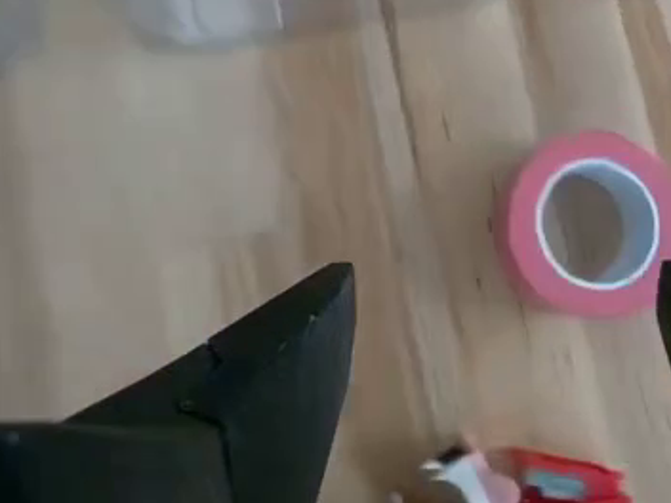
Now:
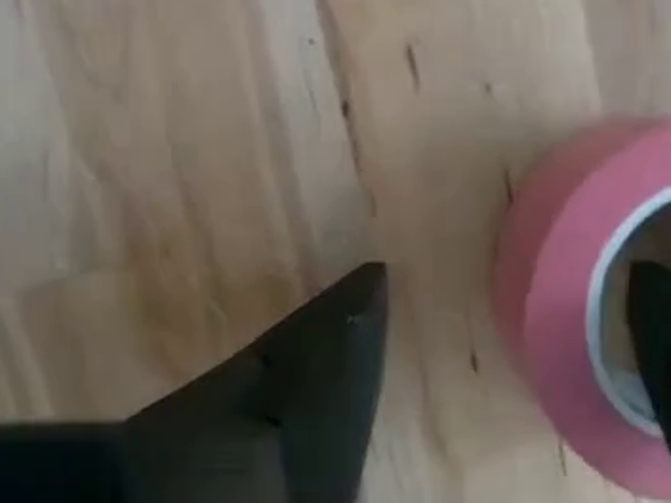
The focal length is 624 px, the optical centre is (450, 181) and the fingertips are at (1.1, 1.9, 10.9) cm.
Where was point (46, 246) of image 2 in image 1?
[263, 211]
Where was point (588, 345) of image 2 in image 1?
[539, 242]
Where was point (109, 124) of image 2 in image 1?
[299, 157]
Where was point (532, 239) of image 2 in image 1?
[505, 202]
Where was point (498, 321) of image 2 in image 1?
[494, 254]
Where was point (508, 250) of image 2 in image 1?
[495, 219]
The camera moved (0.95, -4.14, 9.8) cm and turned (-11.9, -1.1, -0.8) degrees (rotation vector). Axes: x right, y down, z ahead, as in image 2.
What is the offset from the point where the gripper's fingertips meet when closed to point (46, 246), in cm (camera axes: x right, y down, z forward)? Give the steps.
Match in image 1: (263, 211)
Lens distortion: small
With the camera's turn undone = (263, 211) rotated by (11.9, 1.1, 0.8) degrees = (274, 78)
Shift in x = 274 - 46 = 228 px
Pixels from centre = 274 - 450 = -176 px
Depth = (focal length · move right - pixels from centre · move ahead) / shift = (624 · 0.95 - (-176) · 9.8) / 228 = (592.8 - (-1724.8)) / 228 = 2317.6 / 228 = 10.2 cm
Right of the camera = (x - centre x) · depth / focal length = (46 - 450) · 10.2 / 624 = -6.6 cm
Down from the camera = (y - centre y) · depth / focal length = (246 - 181) · 10.2 / 624 = 1.1 cm
From the fingertips = (right, down, depth) - fingertips = (-6.6, 1.1, 10.2) - (1.1, 1.9, 10.9) = (-7.7, -0.8, -0.7) cm
Is that point where the fingertips would close? no
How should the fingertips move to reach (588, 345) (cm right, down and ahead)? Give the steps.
Match in image 1: (539, 242)
Lens distortion: small
With the camera's turn undone = (539, 242) rotated by (11.9, 1.1, 0.8) degrees = (551, 113)
Shift in y = 113 - 345 = -232 px
Pixels from centre = 113 - 181 = -68 px
Depth = (focal length · move down - pixels from centre · move ahead) / shift = (624 · (-4.14) - (-68) · 9.8) / (-232) = (-2583.36 - (-666.4)) / (-232) = -1916.96 / (-232) = 8.3 cm
Right of the camera = (x - centre x) · depth / focal length = (588 - 450) · 8.3 / 624 = 1.8 cm
Down from the camera = (y - centre y) · depth / focal length = (345 - 181) · 8.3 / 624 = 2.2 cm
From the fingertips = (right, down, depth) - fingertips = (1.8, 2.2, 8.3) - (1.1, 1.9, 10.9) = (0.7, 0.3, -2.6) cm
Is that point where the fingertips would close? maybe
